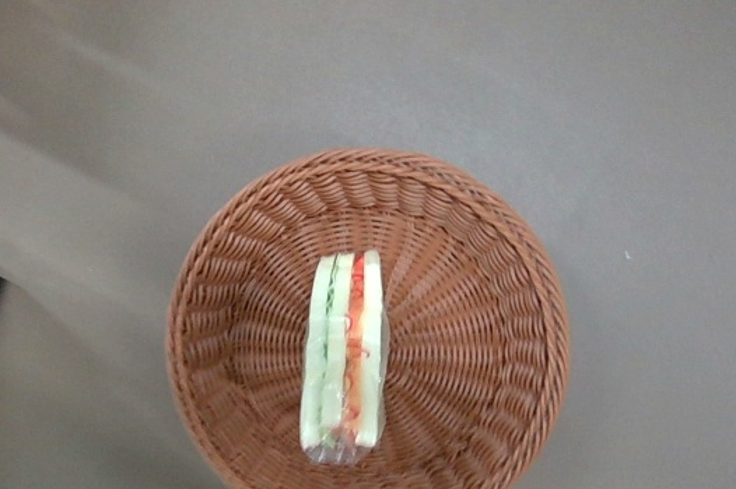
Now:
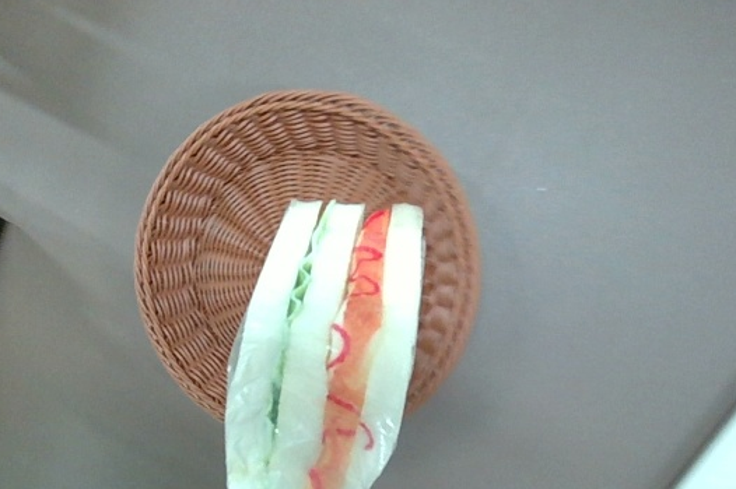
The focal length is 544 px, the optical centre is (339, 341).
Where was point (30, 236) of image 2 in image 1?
[33, 297]
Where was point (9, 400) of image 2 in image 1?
[14, 477]
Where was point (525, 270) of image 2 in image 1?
[607, 343]
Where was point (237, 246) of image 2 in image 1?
[281, 316]
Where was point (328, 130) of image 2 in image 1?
[392, 191]
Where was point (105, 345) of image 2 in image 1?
[125, 419]
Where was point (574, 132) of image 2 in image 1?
[669, 192]
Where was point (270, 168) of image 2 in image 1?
[321, 228]
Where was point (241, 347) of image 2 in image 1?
moved
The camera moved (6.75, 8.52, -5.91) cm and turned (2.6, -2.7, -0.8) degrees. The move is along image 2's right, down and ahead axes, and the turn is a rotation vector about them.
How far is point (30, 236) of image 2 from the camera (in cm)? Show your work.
Same point in image 1: (33, 297)
Lens distortion: small
Without the rotation = (33, 297) rotated by (-2.6, 2.7, 0.8) degrees = (67, 319)
Parallax in y = 319 - 236 = 83 px
Pixels from centre = 319 - 341 = -22 px
Depth = (focal length * move down - pixels from centre * move ahead) / parallax = (544 * 8.52 - (-22) * (-5.91)) / 83 = (4634.88 - 130.02) / 83 = 4504.86 / 83 = 54.3 cm
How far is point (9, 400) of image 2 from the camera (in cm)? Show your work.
Same point in image 1: (14, 477)
Lens distortion: small
Without the rotation = (14, 477) rotated by (-2.6, 2.7, 0.8) degrees = (42, 495)
Parallax in y = 495 - 400 = 95 px
Pixels from centre = 495 - 341 = 154 px
Depth = (focal length * move down - pixels from centre * move ahead) / parallax = (544 * 8.52 - 154 * (-5.91)) / 95 = (4634.88 - (-910.14)) / 95 = 5545.02 / 95 = 58.4 cm
